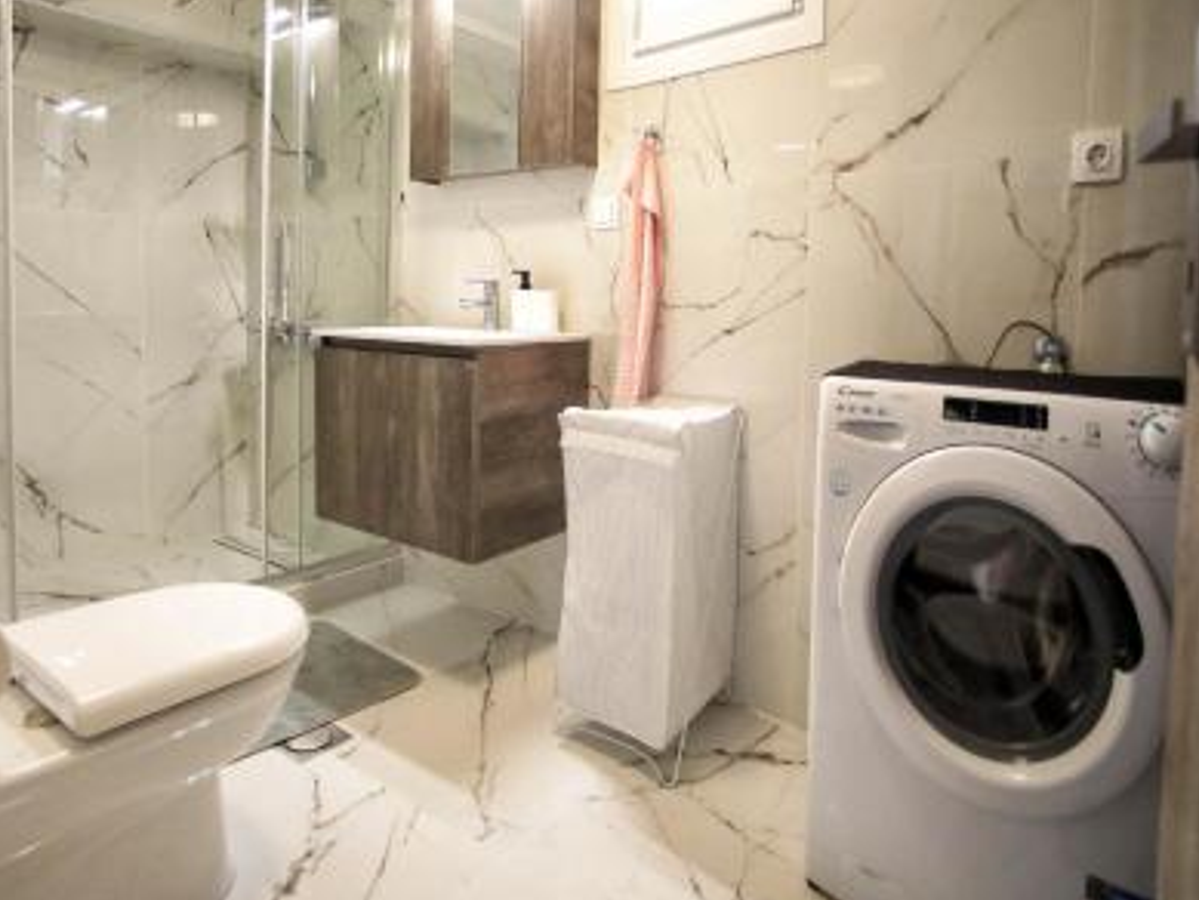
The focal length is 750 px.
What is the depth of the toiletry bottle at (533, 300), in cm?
216.0
